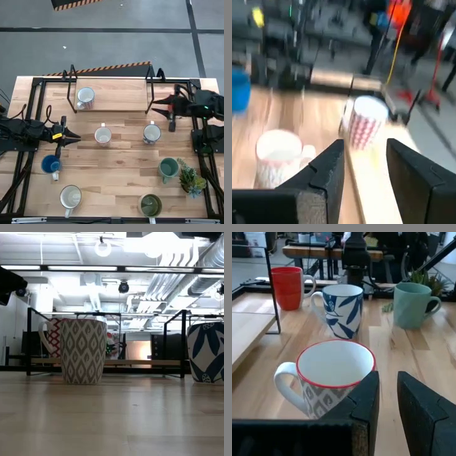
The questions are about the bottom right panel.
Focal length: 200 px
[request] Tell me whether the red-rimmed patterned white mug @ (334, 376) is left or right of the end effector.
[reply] Left
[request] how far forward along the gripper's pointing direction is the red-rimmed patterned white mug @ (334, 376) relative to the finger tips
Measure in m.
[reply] 0.130 meters
